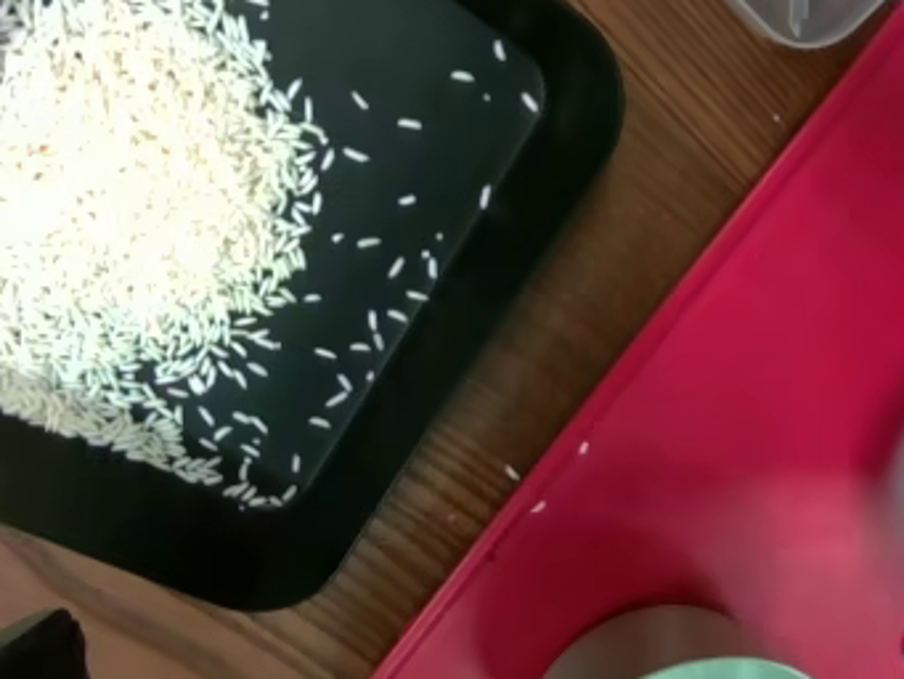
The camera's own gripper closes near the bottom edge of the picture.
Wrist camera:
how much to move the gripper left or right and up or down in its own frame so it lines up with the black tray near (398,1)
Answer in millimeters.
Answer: Move 30 mm left and 55 mm up.
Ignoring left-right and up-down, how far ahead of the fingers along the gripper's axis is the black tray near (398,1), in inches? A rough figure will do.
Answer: About 7 in.
